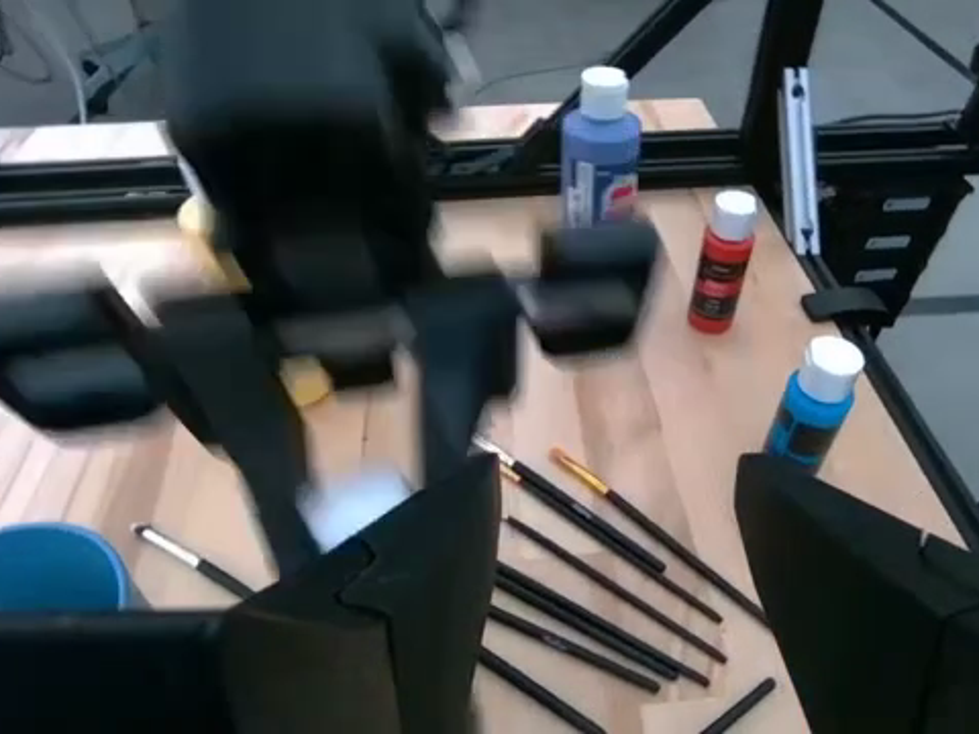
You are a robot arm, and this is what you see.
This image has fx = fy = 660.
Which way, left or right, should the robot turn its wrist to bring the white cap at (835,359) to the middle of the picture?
right
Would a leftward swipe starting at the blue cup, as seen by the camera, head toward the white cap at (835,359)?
no
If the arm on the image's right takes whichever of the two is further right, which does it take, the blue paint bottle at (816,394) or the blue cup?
the blue paint bottle
